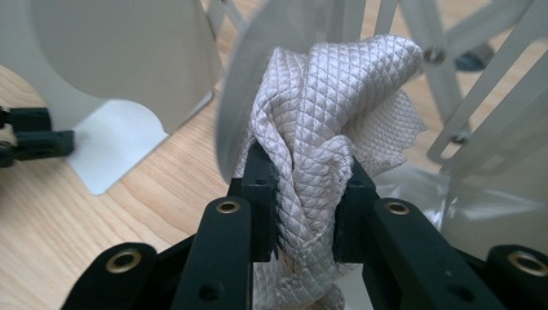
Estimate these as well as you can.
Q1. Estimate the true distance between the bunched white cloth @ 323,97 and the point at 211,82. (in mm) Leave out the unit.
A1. 186

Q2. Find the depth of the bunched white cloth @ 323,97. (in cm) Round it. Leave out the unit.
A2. 8

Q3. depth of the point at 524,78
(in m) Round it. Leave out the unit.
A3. 0.13

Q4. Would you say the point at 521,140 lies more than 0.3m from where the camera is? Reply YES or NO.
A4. NO.

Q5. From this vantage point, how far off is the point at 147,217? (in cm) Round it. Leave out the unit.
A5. 22

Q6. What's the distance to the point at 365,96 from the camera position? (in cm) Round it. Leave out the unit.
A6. 9

